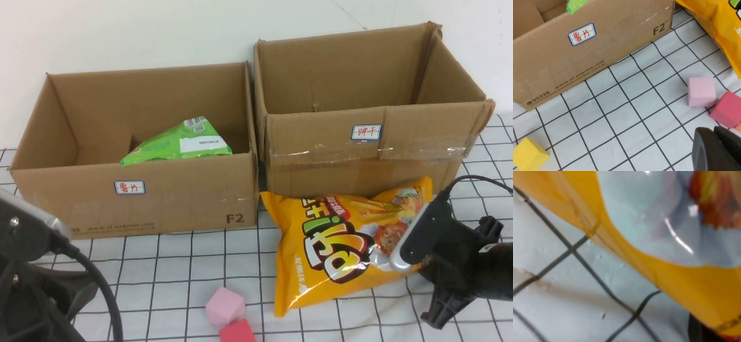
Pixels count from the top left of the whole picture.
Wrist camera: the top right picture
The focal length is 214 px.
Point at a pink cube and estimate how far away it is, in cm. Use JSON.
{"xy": [702, 92], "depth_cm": 32.9}
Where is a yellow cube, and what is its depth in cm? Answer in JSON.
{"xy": [529, 153], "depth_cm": 31.5}
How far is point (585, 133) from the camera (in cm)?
35.6
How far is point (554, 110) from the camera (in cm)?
38.1
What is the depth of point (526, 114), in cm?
38.4
